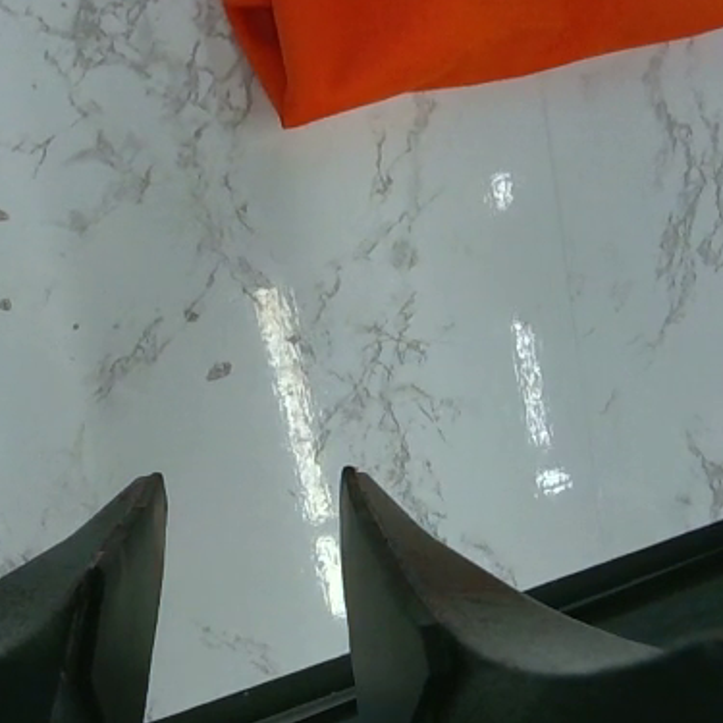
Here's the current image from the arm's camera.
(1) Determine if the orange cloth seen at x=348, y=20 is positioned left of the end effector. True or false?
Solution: False.
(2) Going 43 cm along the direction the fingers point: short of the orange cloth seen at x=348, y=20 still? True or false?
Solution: False.
